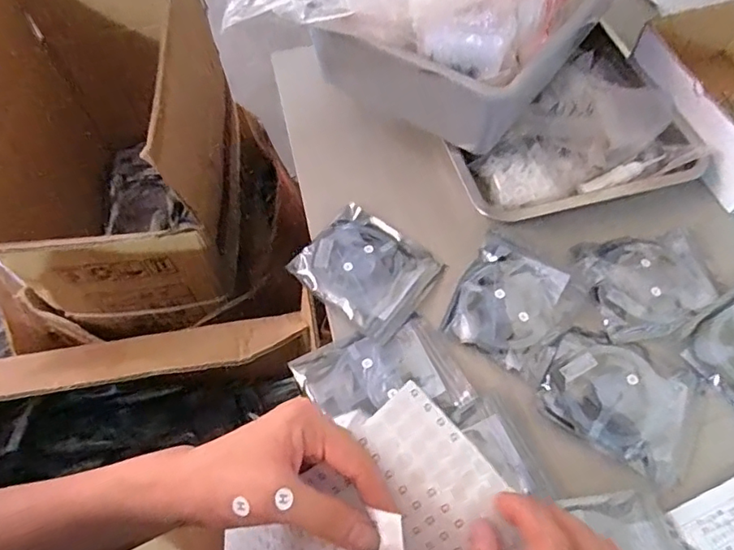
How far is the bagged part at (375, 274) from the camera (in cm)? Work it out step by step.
Edges: (321, 232), (417, 308)
True span ≈ 13.9 cm
Span in pixels = √((417 - 321)² + (308 - 232)²) = 122 px
Focal length ≈ 540 px
Depth = focal length × true span / span in pixels = 540 × 13.9 / 122 = 61.5 cm
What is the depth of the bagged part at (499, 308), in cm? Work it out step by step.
Edges: (459, 279), (558, 333)
True span ≈ 12.2 cm
Span in pixels = √((558 - 459)² + (333 - 279)²) = 113 px
Depth = focal length × true span / span in pixels = 540 × 12.2 / 113 = 58.3 cm
